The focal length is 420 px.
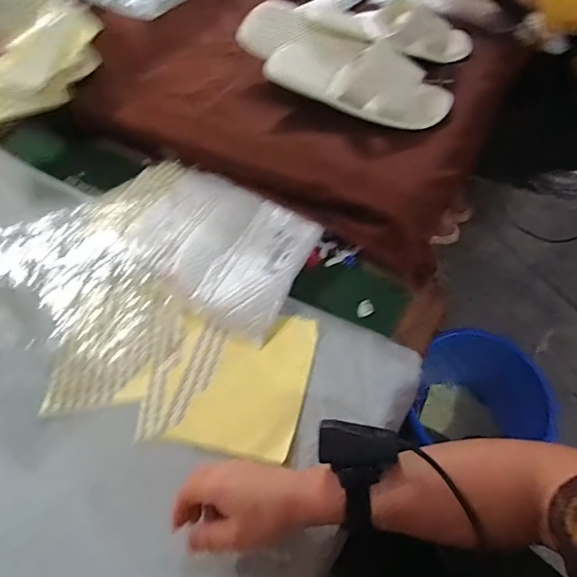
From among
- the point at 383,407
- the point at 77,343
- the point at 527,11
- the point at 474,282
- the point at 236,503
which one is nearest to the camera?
the point at 236,503

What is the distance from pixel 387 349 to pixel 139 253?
37.3 cm

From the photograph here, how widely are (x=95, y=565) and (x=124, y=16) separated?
3.053ft

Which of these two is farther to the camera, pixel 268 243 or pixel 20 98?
pixel 20 98

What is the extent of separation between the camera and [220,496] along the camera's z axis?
1.349 feet

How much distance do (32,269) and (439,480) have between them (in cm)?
60.8

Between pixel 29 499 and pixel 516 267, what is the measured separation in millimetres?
1298

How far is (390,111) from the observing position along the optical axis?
0.570m

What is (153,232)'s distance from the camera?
638 mm

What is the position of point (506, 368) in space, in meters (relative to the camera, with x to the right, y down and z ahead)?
(0.502, 0.178, 0.954)

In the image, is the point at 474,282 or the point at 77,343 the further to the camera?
the point at 474,282

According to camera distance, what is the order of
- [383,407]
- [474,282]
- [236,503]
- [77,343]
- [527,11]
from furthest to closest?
[474,282] > [527,11] > [77,343] > [383,407] > [236,503]

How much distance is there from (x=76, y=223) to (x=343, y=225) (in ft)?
1.386

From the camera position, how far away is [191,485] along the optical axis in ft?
1.403

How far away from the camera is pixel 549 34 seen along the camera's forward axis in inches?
25.85

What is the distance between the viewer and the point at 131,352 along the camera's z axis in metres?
0.570

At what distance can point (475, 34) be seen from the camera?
681mm

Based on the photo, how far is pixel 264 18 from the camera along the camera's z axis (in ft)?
2.127

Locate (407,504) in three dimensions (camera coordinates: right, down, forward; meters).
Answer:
(0.103, 0.181, 0.377)

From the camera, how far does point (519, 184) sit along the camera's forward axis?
1.037 m

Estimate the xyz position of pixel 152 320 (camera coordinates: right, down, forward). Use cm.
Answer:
(-17.8, 3.8, 58.5)

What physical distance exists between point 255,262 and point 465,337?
0.665 m

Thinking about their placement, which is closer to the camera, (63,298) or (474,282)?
(63,298)
